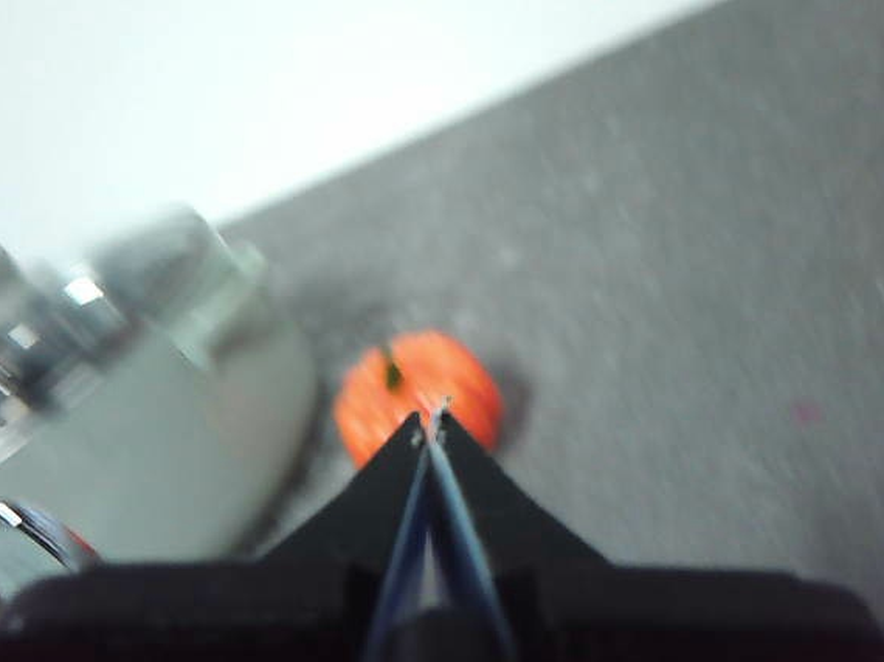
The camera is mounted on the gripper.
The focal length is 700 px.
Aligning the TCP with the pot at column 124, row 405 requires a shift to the left.
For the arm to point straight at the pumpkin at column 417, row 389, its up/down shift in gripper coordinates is 9.1 centimeters down.
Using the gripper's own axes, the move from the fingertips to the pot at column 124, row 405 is 14.1 centimeters left, 9.4 centimeters down and 17.1 centimeters forward.
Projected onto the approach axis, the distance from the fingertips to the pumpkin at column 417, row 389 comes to 17.9 centimeters.
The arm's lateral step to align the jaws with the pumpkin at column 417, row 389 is 0.5 centimeters left.
